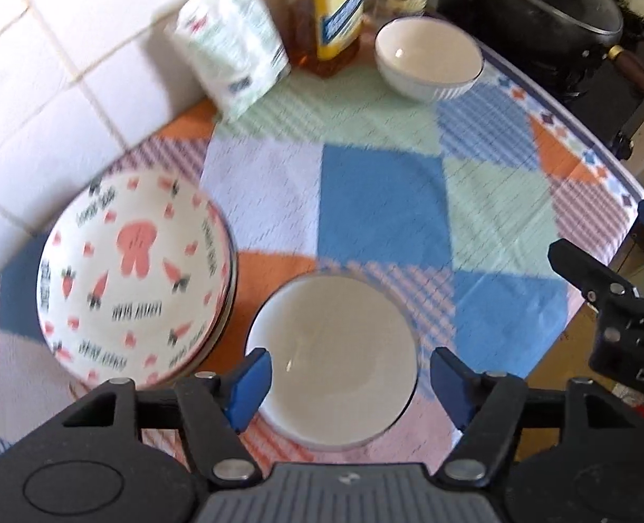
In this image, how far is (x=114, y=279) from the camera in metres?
0.357

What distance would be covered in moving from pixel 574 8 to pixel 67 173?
0.655 metres

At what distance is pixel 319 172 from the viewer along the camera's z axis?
404mm

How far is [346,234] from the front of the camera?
0.383 metres

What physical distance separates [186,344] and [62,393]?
156 mm

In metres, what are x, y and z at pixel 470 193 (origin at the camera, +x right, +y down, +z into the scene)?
(0.154, -0.073, 0.391)

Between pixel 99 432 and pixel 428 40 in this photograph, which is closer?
pixel 99 432

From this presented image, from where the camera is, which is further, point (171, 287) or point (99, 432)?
point (171, 287)

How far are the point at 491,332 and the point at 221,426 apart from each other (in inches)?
12.83

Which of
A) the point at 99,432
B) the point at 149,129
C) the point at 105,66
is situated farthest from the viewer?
the point at 149,129

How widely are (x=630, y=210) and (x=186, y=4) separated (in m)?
0.549

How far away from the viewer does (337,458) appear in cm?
31.6

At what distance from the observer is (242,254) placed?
0.379 m

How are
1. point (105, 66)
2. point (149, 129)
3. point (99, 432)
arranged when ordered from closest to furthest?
point (99, 432) < point (105, 66) < point (149, 129)

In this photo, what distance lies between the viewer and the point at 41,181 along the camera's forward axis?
325 mm

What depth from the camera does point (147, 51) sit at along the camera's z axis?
315 mm

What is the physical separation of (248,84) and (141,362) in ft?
0.971

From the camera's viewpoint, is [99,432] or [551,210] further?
[551,210]

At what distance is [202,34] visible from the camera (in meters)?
0.319

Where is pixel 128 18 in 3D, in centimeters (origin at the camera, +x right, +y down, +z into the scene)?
(-17.1, -21.3, 26.8)

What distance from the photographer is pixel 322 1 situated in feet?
1.090

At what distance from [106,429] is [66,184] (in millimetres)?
389

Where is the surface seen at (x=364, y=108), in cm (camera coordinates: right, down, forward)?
(4.7, -17.4, 42.6)
